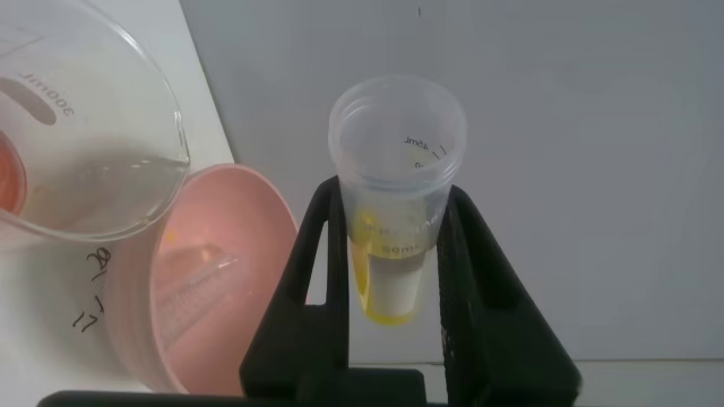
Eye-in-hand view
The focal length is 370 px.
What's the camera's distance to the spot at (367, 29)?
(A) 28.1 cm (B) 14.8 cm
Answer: A
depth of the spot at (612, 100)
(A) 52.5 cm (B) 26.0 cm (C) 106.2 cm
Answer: B
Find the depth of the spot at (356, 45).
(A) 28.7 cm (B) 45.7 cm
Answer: A
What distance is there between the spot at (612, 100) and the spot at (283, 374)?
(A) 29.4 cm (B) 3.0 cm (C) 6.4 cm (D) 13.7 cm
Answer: A
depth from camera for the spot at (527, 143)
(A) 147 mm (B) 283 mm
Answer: B
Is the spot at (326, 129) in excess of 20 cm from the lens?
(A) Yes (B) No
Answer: A
